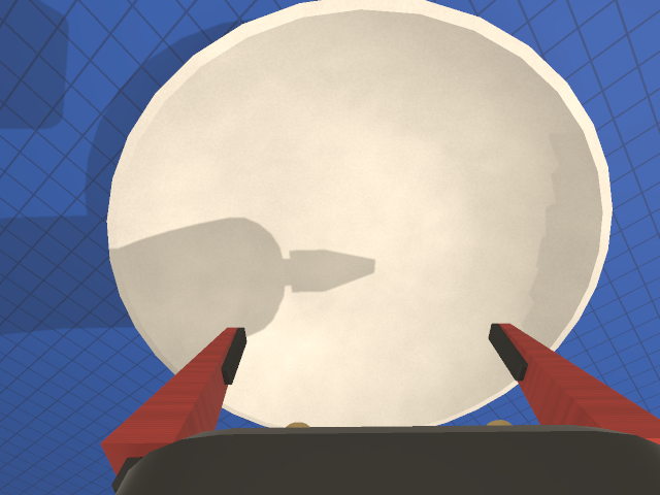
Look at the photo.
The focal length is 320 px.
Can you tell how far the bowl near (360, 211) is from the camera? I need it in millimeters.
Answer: 143 mm
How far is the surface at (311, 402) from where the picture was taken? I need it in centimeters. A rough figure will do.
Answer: 17 cm
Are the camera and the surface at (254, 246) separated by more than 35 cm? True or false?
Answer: false
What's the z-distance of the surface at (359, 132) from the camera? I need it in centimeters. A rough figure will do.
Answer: 13 cm
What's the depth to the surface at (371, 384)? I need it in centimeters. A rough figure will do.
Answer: 17 cm
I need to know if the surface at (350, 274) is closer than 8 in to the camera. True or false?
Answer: true
